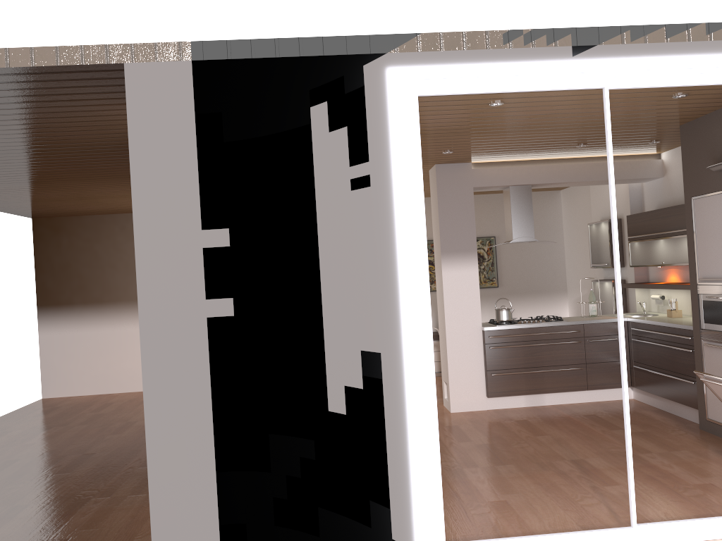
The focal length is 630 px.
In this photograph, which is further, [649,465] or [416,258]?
[649,465]

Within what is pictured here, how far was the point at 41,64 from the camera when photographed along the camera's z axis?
317 centimetres

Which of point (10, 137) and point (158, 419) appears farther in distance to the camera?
point (10, 137)

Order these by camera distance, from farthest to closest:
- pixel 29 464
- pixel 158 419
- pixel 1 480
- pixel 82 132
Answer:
pixel 29 464 > pixel 1 480 > pixel 82 132 > pixel 158 419

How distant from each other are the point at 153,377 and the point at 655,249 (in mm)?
5476

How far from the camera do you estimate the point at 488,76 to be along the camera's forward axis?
3338 mm

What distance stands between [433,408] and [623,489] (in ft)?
5.87

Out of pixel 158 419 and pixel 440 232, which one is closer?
pixel 158 419

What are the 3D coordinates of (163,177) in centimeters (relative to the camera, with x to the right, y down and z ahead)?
(-101, -48, 321)

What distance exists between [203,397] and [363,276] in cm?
103

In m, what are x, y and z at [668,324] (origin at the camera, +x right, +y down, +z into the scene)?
(2.96, 0.52, 6.01)

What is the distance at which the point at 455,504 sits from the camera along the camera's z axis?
4116mm

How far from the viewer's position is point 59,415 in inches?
312

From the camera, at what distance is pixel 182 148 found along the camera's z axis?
10.5 feet

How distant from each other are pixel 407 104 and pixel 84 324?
7.68m

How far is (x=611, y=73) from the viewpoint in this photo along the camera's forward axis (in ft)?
11.1

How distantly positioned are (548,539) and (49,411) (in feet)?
23.5

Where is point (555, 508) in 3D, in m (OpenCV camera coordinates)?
(1.23, 1.50, 3.93)

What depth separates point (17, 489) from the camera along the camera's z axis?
16.4 ft

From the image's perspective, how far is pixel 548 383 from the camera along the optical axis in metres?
6.75

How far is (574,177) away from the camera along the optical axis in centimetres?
688

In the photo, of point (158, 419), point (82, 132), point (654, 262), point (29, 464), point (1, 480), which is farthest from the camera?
point (654, 262)

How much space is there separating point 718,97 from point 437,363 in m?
5.47
